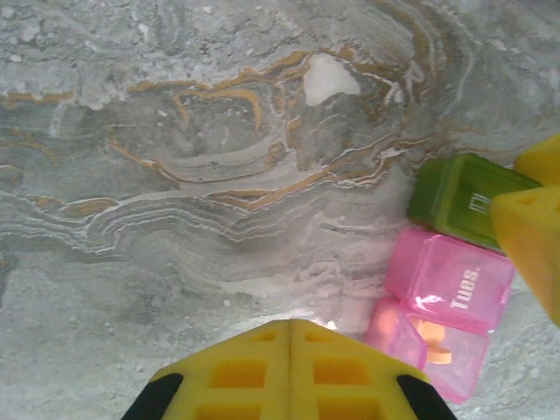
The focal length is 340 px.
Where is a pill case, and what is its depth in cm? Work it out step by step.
Position in the image: (456, 188)
Edges: (460, 238), (486, 159)
Size in pixels = sqrt((486 - 460)**2 + (238 - 159)**2) = 83 px
True size ~ 2.9 cm
Depth = focal length * true size / size in pixels = 340 * 2.9 / 83 = 11.9 cm
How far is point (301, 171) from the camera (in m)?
0.13
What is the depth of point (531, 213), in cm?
9.4
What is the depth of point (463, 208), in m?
0.12
